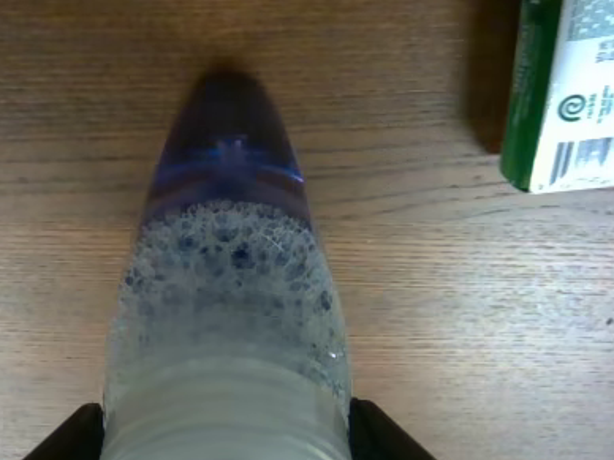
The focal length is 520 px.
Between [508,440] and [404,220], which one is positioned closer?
[404,220]

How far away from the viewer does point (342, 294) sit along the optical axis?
21.1 centimetres

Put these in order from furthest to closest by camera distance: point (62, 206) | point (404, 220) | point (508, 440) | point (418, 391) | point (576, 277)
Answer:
point (508, 440)
point (418, 391)
point (576, 277)
point (404, 220)
point (62, 206)

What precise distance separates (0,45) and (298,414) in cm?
14.9

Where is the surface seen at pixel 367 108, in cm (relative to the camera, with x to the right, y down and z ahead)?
(1.9, -4.0, 17.7)

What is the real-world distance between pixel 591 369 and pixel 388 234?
12.2cm

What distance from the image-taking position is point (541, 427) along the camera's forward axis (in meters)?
0.262

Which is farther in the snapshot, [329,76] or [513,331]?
[513,331]

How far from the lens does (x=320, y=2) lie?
15.9 centimetres

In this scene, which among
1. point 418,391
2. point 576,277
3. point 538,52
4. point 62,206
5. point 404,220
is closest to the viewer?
point 538,52

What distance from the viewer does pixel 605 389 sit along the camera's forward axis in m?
0.253

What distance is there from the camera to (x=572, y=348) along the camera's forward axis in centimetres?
23.9

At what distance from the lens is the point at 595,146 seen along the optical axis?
161mm

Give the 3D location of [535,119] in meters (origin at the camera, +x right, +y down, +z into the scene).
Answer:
(0.065, -0.032, 0.160)

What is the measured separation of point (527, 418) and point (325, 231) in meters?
0.146

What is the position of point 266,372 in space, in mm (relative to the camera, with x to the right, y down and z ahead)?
(-6, 21, 76)

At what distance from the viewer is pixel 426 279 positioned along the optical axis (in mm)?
213

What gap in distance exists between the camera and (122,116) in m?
0.167

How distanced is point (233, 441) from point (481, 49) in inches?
5.91

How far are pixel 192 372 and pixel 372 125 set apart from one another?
0.412 ft

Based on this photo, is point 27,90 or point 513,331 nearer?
point 27,90

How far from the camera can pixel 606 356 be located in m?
0.243

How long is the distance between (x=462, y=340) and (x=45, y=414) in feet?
0.635
